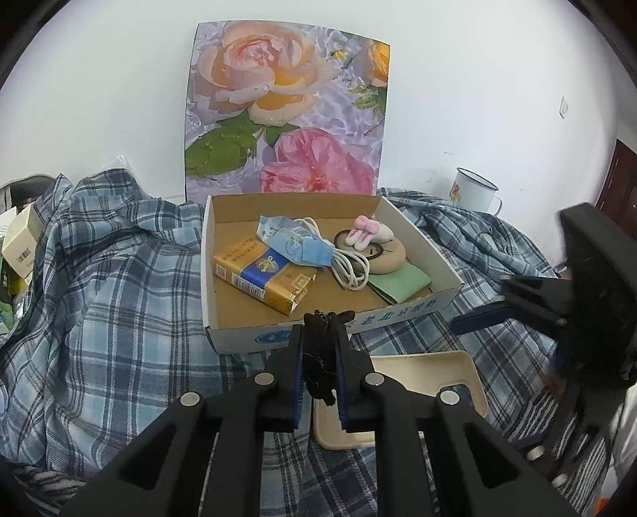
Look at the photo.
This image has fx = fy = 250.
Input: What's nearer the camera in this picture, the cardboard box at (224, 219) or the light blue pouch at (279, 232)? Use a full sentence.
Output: Looking at the cardboard box at (224, 219) and the light blue pouch at (279, 232), what sits nearer the lens is the light blue pouch.
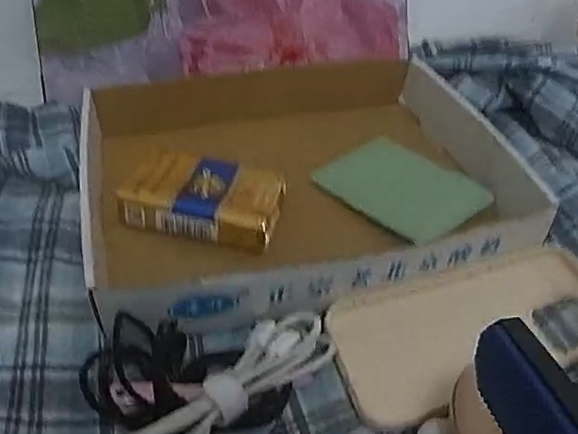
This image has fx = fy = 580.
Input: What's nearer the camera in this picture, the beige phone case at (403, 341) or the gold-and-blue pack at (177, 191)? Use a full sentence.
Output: Looking at the beige phone case at (403, 341) and the gold-and-blue pack at (177, 191), what sits nearer the lens is the beige phone case.
